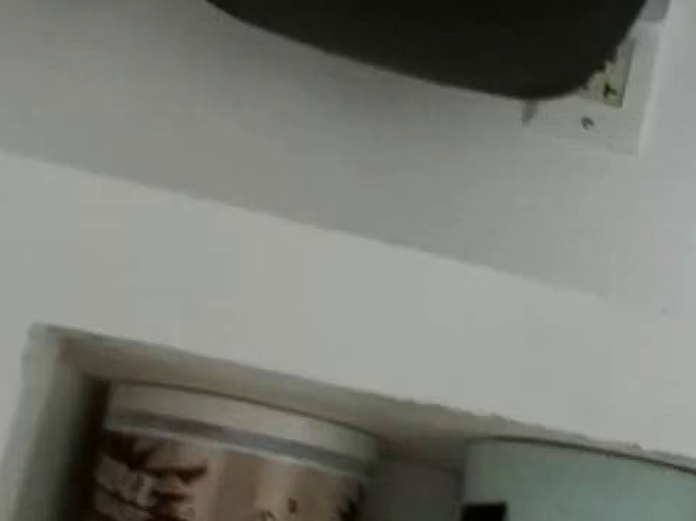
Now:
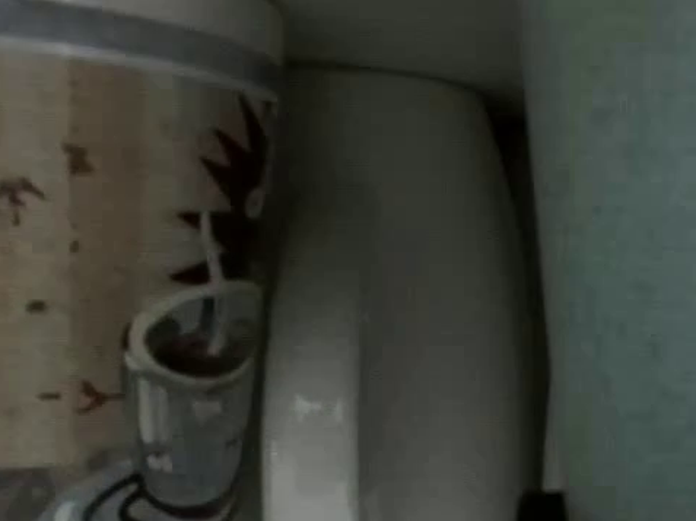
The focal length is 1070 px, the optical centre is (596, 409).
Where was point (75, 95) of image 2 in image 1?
[299, 480]
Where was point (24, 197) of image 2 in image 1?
[267, 519]
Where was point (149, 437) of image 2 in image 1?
out of view
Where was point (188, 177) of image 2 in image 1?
[331, 517]
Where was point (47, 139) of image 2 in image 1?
[284, 496]
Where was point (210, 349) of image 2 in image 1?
out of view
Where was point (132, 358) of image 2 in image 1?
out of view
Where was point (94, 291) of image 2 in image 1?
out of view
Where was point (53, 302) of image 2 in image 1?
out of view
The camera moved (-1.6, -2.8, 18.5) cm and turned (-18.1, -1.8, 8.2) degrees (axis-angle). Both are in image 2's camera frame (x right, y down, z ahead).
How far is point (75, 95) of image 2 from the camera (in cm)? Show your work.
In image 1: (299, 480)
Lens distortion: small
Corrected for the turn = (299, 480) rotated by (18.1, 1.8, -8.2) degrees = (317, 179)
Shift in x = 317 − 75 = 242 px
Pixels from centre = 317 − 596 = -279 px
Depth = (focal length × move right − pixels from centre × move ahead) ÷ shift = (1070 × (-1.6) − (-279) × 18.5) ÷ 242 = (-1712 − (-5161.5)) ÷ 242 = 3449.5 ÷ 242 = 14.3 cm
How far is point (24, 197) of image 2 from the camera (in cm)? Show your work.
In image 1: (267, 519)
Lens distortion: small
Corrected for the turn = (267, 519) rotated by (18.1, 1.8, -8.2) degrees = (295, 223)
Shift in x = 295 − 24 = 271 px
Pixels from centre = 295 − 596 = -301 px
Depth = (focal length × move right − pixels from centre × move ahead) ÷ shift = (1070 × (-1.6) − (-301) × 18.5) ÷ 271 = (-1712 − (-5568.5)) ÷ 271 = 3856.5 ÷ 271 = 14.2 cm
